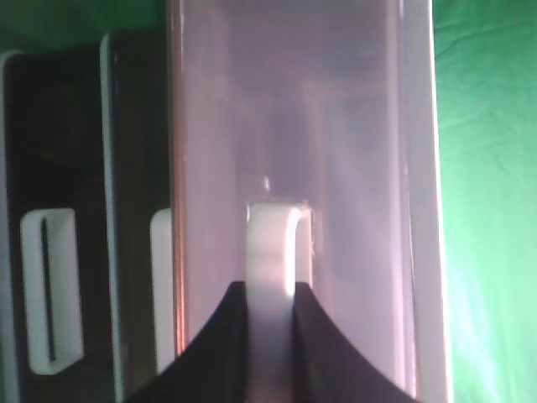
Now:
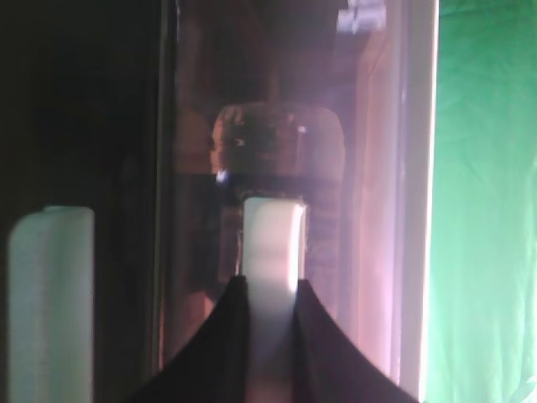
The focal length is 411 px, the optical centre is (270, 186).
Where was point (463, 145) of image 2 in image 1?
[494, 149]
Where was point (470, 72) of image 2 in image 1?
[494, 84]
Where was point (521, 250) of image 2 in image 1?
out of view
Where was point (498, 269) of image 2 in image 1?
out of view
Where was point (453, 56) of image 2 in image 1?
[476, 71]
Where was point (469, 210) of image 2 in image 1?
[505, 206]
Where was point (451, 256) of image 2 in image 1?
[493, 250]
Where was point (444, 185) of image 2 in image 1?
[479, 186]
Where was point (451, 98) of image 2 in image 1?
[479, 108]
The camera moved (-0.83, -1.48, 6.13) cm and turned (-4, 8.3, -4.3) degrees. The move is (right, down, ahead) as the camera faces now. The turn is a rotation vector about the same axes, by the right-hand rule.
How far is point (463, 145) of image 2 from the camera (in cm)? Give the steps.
In image 1: (494, 149)
Lens distortion: small
Without the rotation = (494, 149) rotated by (4, -8.3, 4.3) degrees = (426, 137)
Parallax in x = 426 - 463 = -37 px
Pixels from centre = 426 - 270 = 156 px
Depth = (focal length * move right - pixels from centre * move ahead) / parallax = (411 * (-0.83) - 156 * 6.13) / (-37) = (-341.13 - 956.28) / (-37) = -1297.41 / (-37) = 35.1 cm
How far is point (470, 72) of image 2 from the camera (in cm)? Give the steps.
In image 1: (494, 84)
Lens distortion: small
Without the rotation = (494, 84) rotated by (4, -8.3, 4.3) degrees = (433, 75)
Parallax in x = 433 - 470 = -37 px
Pixels from centre = 433 - 270 = 163 px
Depth = (focal length * move right - pixels from centre * move ahead) / parallax = (411 * (-0.83) - 163 * 6.13) / (-37) = (-341.13 - 999.19) / (-37) = -1340.32 / (-37) = 36.2 cm
